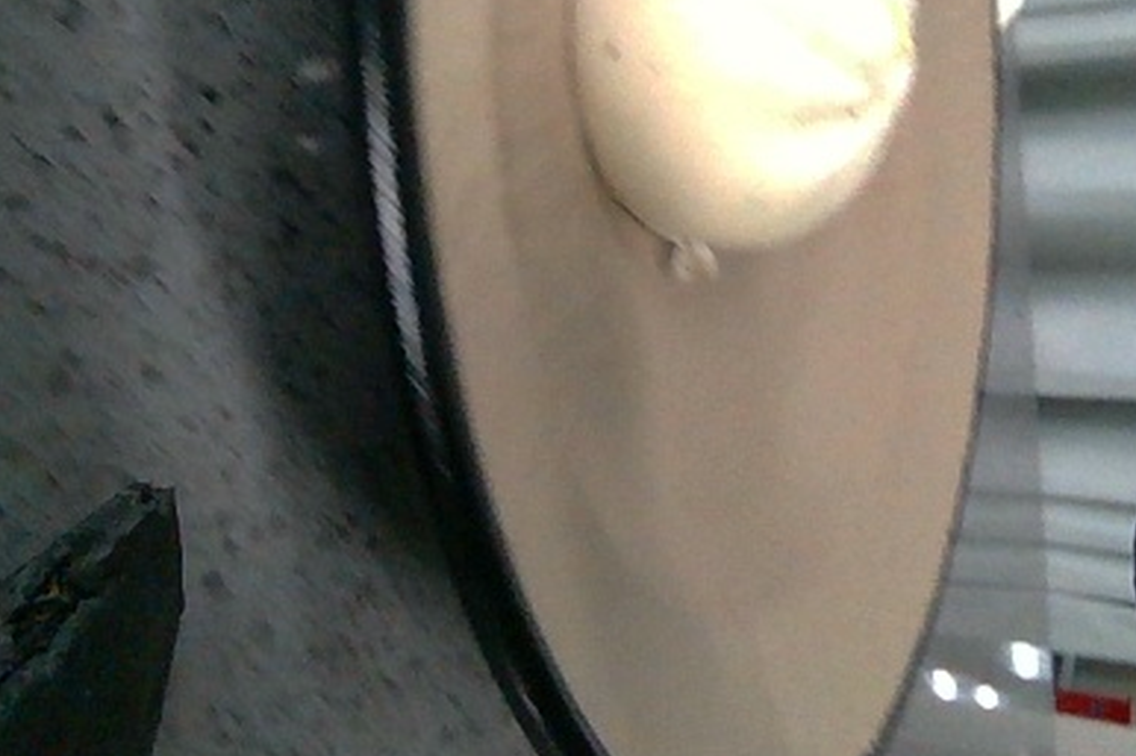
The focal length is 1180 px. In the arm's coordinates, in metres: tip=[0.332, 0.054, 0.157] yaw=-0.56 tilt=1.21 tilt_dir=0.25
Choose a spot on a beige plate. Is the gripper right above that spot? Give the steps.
Beige plate: at (704, 475)
Where the gripper would land: (550, 522)
Error right in the image ≈ 0.084 m
Error up in the image ≈ 0.008 m
Image right, in the arm's axes = (cos(yaw), sin(yaw)) = (cos(-0.56), sin(-0.56)) = (0.847, -0.531)
Image up, in the arm's axes = (-sin(yaw), cos(yaw)) = (0.531, 0.847)
Move = error right * image right + error up * image up = 0.084 * (0.847, -0.531) + 0.008 * (0.531, 0.847) = (0.075, -0.038) m
Target = tip + move = (0.332, 0.054) + (0.075, -0.038) = (0.407, 0.016) m
Distance to move = sqrt(0.075^2 + (-0.038)^2) = 0.084 m
Lined up (within 0.02 m)? 0.084 >= 0.02, so no
